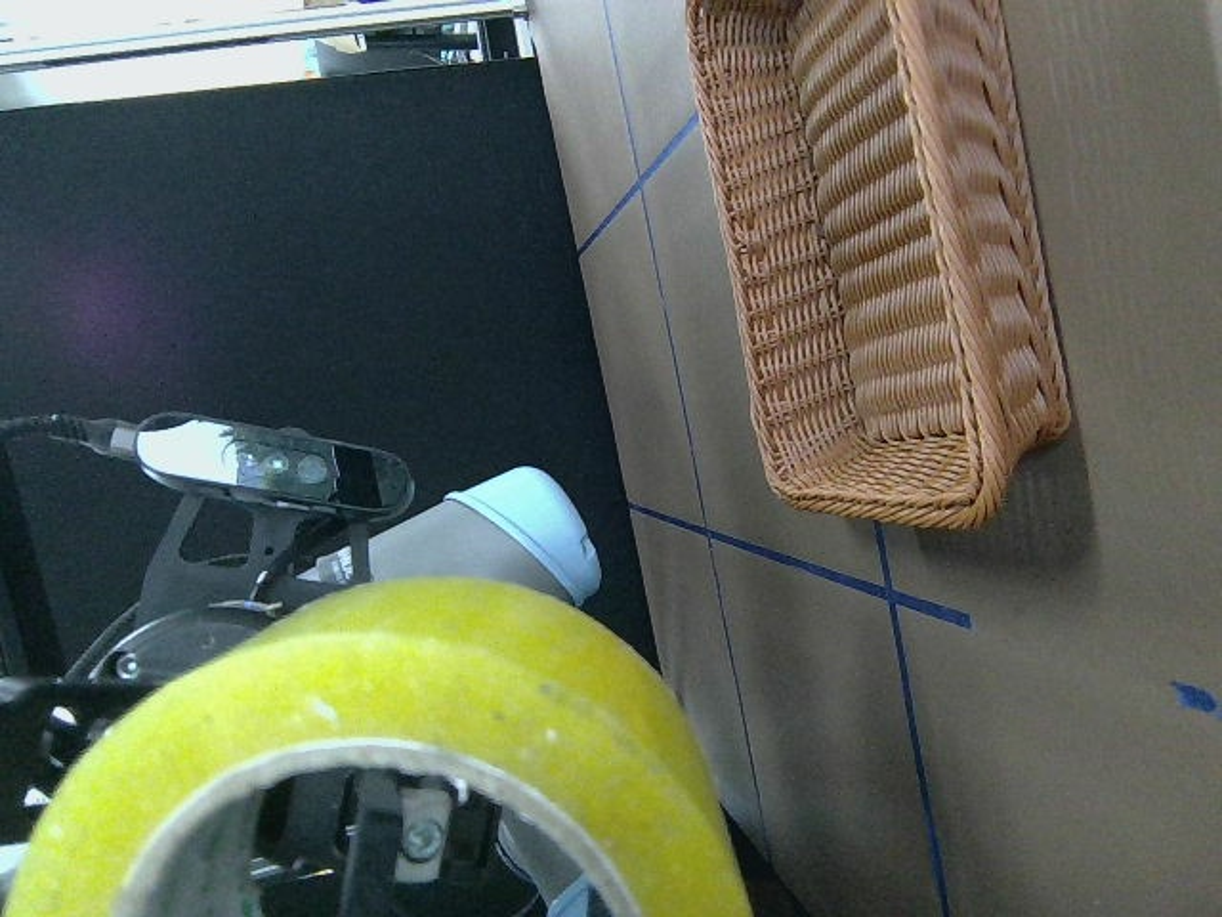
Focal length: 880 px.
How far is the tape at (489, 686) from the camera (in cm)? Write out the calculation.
True size ~ 8.4 cm
Opposite edges: (94, 747), (697, 747)
Size in the image = 697 - 94 = 603 px
Depth = focal length * true size / size in the image = 880 * 8.4 / 603 = 12.3 cm
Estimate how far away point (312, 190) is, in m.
1.32
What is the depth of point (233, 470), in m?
0.31
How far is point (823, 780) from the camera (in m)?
0.82
